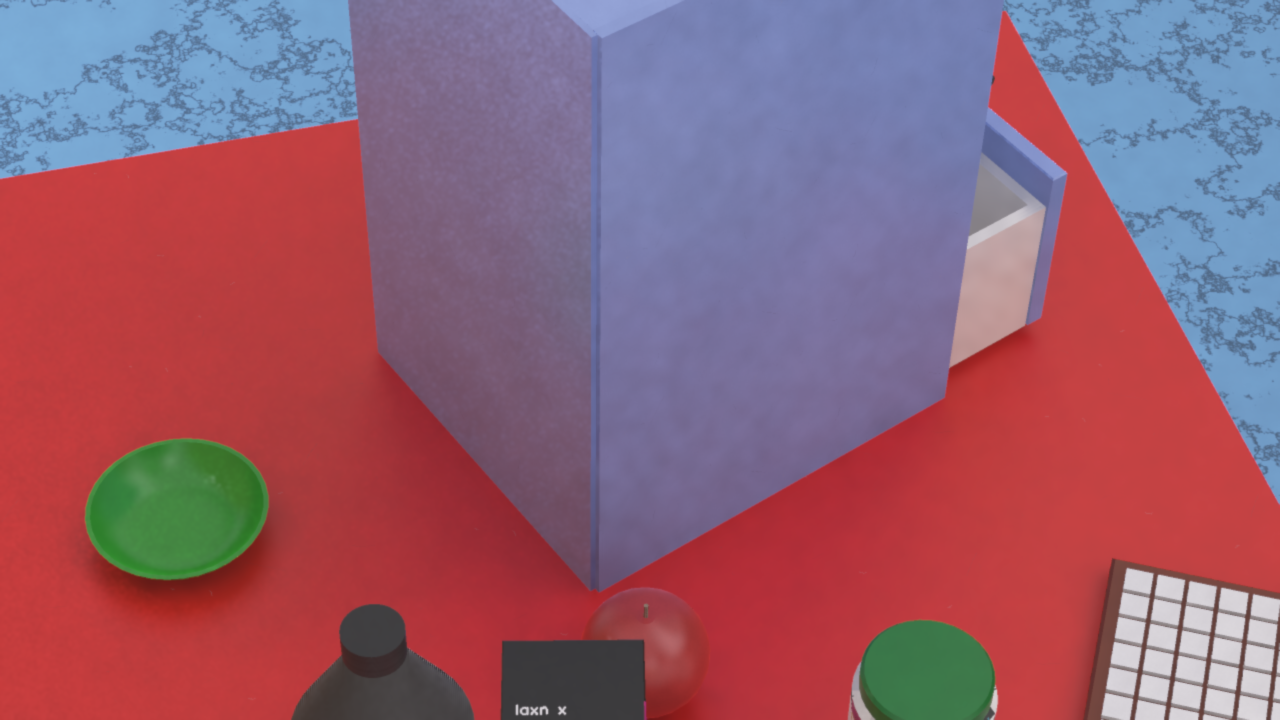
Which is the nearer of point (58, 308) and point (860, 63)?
point (860, 63)

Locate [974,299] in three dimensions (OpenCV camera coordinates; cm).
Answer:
(21.3, -3.8, 169.0)

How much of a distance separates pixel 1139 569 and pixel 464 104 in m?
0.505

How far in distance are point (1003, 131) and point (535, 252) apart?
0.377 m

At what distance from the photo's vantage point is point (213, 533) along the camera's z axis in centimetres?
162.8

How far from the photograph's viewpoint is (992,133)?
1.685 metres

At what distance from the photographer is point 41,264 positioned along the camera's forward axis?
70.35 inches

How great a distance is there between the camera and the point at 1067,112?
3283mm

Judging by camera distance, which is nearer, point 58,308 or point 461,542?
point 461,542

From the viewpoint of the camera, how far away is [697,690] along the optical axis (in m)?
1.526

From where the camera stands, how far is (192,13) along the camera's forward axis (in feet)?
11.108

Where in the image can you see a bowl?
(176, 509)

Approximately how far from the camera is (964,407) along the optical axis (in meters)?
1.712

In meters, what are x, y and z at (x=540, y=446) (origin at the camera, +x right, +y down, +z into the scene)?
(-0.059, 0.051, 1.572)

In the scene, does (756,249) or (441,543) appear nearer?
(756,249)

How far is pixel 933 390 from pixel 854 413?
2.78 inches

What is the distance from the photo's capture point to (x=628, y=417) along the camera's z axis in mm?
1506

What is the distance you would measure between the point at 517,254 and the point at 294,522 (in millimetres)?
271
